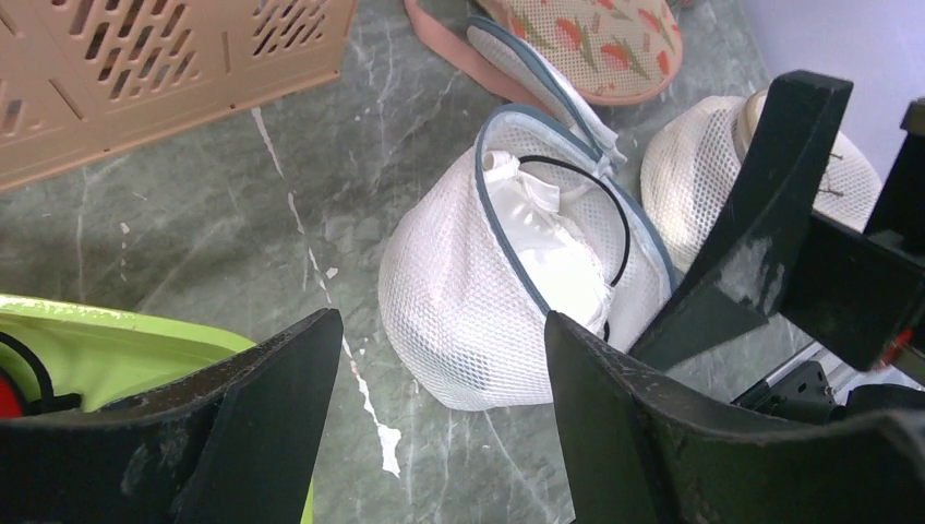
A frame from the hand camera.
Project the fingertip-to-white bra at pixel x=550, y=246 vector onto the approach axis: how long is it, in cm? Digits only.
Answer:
12.0
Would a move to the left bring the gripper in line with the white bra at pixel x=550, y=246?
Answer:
No
